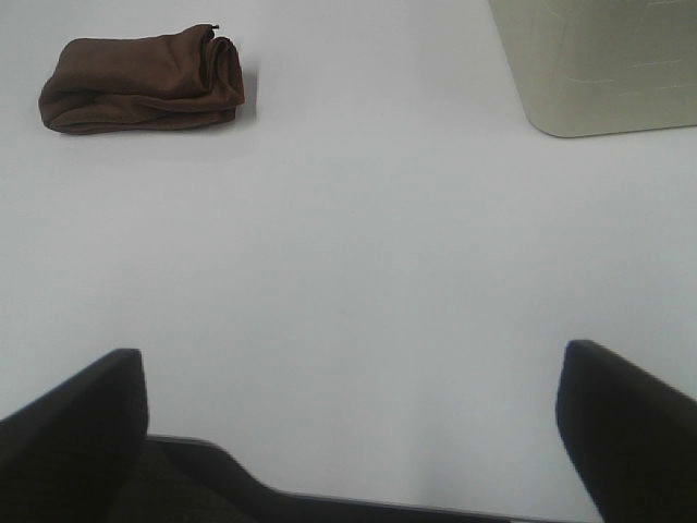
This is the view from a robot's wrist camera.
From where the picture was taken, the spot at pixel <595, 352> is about 11 centimeters away.
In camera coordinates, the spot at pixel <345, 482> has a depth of 32 centimeters.
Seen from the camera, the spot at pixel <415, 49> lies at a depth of 53 centimeters.
